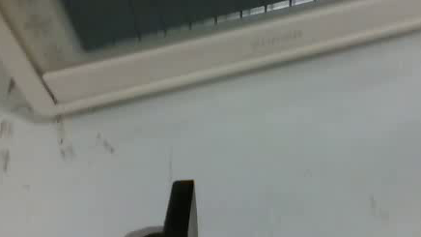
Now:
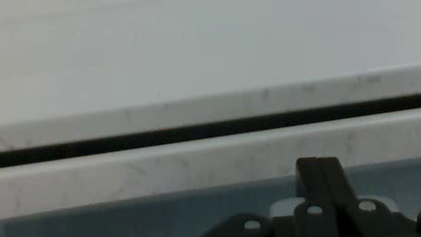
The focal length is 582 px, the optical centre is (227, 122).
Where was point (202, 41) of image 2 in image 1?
out of view
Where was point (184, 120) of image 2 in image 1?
out of view
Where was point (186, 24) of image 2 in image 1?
out of view
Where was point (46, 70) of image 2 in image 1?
out of view
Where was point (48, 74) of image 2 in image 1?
out of view
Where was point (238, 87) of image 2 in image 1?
out of view
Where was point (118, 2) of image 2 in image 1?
out of view
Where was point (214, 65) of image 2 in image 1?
out of view
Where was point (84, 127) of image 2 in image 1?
out of view
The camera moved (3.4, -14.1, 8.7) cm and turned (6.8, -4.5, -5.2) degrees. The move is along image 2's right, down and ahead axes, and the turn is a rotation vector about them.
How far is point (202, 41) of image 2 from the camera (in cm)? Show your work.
Match in image 1: out of view, so can't triangulate
Depth ≈ 22.1 cm
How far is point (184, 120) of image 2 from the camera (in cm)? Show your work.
Match in image 1: out of view, so can't triangulate
Depth ≈ 21.2 cm
